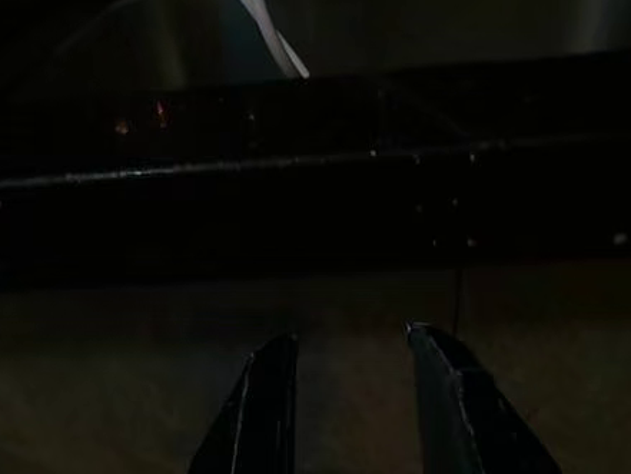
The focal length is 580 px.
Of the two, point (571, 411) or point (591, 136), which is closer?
point (591, 136)

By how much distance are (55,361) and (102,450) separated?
0.188 ft

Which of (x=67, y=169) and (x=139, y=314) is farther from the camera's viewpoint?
(x=139, y=314)

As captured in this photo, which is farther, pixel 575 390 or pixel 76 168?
pixel 575 390

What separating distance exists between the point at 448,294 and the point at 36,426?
7.78 inches

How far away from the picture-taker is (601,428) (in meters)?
0.25

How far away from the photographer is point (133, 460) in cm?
27.2

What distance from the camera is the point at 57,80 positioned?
0.45 metres

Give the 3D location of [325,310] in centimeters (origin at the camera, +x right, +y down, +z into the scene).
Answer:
(0.3, 2.7, 21.6)

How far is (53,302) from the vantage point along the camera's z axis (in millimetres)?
222

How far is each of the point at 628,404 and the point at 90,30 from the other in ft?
1.61

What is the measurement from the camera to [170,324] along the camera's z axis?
0.23 metres

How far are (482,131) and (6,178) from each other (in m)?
0.16

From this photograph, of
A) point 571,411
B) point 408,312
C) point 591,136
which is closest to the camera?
point 591,136

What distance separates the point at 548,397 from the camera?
0.24 m

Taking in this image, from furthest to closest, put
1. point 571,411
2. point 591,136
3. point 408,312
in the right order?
point 571,411 > point 408,312 > point 591,136

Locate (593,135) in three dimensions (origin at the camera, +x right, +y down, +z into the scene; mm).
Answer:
(82, -30, 174)

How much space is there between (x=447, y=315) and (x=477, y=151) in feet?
0.22

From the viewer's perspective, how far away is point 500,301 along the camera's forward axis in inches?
8.64

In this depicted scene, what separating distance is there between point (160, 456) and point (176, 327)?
0.08 metres

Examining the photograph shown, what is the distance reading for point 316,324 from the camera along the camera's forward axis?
22.1cm

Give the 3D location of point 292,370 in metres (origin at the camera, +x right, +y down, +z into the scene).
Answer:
(-0.004, 0.021, 0.090)

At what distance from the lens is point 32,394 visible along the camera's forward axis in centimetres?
25.2
